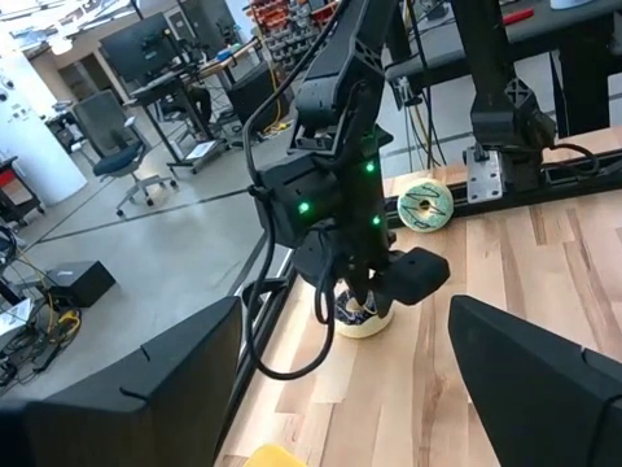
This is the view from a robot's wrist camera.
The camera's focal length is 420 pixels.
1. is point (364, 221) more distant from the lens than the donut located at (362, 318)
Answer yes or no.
No.
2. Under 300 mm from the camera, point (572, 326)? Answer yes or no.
No.
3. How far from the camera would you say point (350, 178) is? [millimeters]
Roughly 394 mm.
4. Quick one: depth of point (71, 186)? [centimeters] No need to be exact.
Around 571 cm.
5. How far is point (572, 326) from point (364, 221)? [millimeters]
It comes to 243 mm.
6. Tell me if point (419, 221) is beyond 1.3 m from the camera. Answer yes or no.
No.
